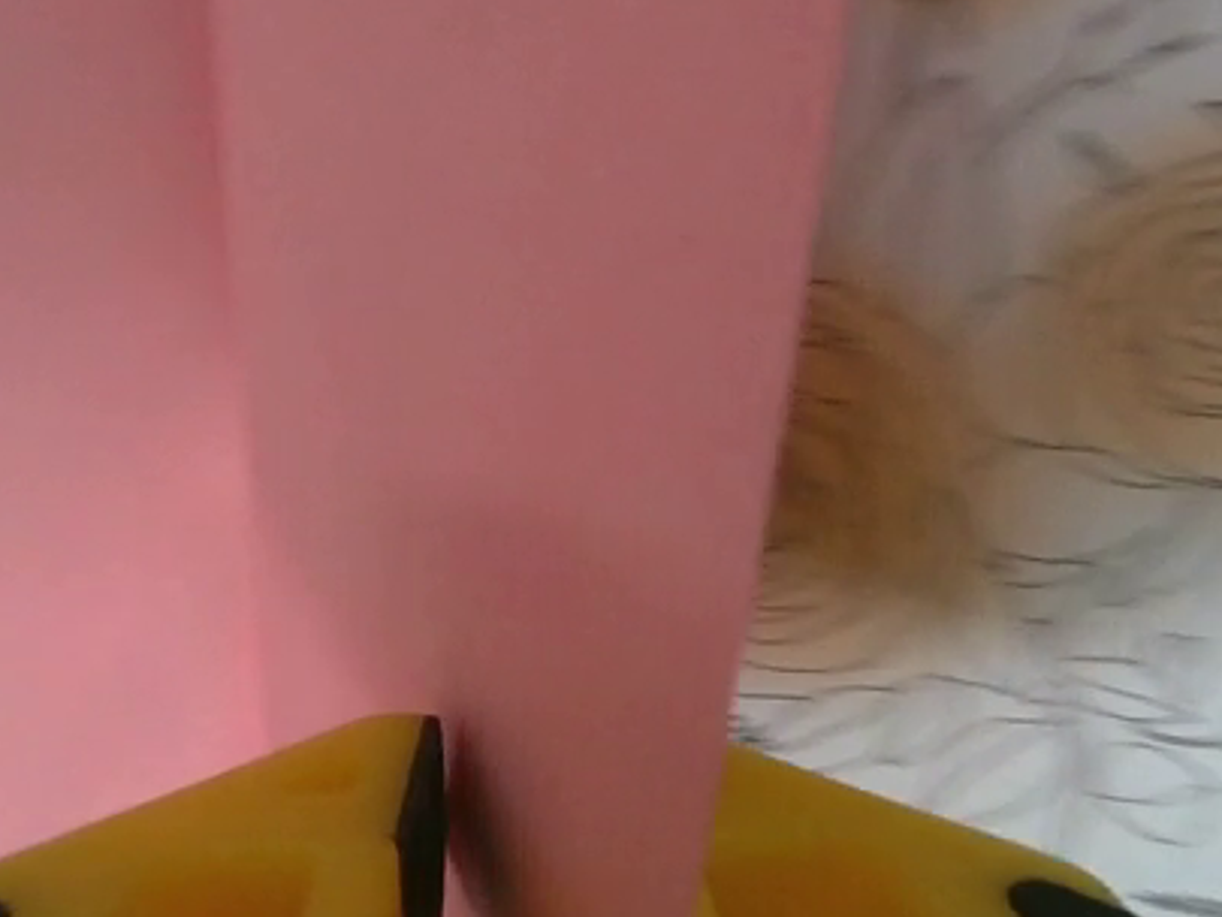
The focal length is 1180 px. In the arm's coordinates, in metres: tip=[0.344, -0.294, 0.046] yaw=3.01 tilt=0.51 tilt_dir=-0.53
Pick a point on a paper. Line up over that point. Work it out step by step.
Paper: pixel (1120, 369)
Going straight down, the gripper lands at: (506, 763)
Error right in the picture ≈ 0.040 m
Error up in the picture ≈ 0.030 m
Picture right, in the arm's axes = (cos(yaw), sin(yaw)) = (cos(3.01), sin(3.01)) = (-0.991, 0.131)
Picture up, in the arm's axes = (-sin(yaw), cos(yaw)) = (-0.131, -0.991)
Move = error right × picture right + error up × picture up = 0.040 × (-0.991, 0.131) + 0.030 × (-0.131, -0.991) = (-0.044, -0.024) m
New position = tip + move = (0.344, -0.294) + (-0.044, -0.024) = (0.300, -0.318) m
Length of the move = √((-0.044)² + (-0.024)²) = 0.050 m
Lined up before moving (within 0.02 m)? 0.050 ≥ 0.02, so no
